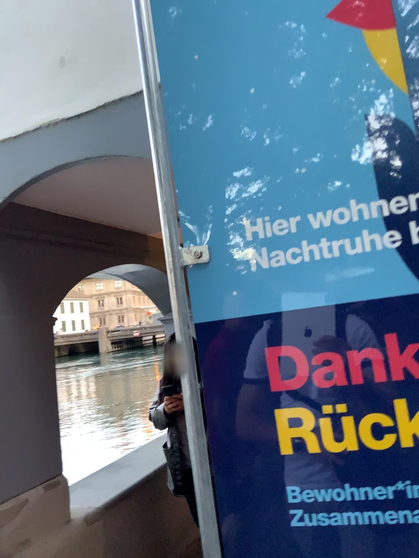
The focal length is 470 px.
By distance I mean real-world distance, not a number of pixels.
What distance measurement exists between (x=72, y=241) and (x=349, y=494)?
208 cm

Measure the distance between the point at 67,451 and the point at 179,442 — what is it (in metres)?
0.98

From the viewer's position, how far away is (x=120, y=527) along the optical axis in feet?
7.84

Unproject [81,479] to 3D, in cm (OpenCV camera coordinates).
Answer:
(-72, 116, 261)

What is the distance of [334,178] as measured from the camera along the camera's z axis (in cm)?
73

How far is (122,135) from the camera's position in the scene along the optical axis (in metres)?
1.66

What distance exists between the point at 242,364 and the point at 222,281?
14 centimetres

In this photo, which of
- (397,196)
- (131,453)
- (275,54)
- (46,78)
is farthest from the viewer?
(131,453)

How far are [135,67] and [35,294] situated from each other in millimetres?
1162

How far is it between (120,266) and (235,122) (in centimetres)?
212

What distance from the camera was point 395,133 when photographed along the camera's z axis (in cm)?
71

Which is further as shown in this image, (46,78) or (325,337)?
(46,78)

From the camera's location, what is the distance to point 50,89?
1.79 metres

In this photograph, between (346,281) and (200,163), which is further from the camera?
(200,163)

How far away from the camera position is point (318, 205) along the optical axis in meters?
0.74

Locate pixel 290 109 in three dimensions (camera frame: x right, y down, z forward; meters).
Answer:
(0.13, -0.27, 0.76)

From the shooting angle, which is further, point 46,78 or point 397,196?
point 46,78

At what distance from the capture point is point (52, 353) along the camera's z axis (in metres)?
2.25

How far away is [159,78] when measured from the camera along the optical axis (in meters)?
0.81

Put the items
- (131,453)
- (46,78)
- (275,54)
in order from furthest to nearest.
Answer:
(131,453)
(46,78)
(275,54)

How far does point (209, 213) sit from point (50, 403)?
5.67 ft

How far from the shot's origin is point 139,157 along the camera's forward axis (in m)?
1.65

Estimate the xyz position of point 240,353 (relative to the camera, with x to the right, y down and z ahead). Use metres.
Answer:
(0.05, 0.13, 0.76)
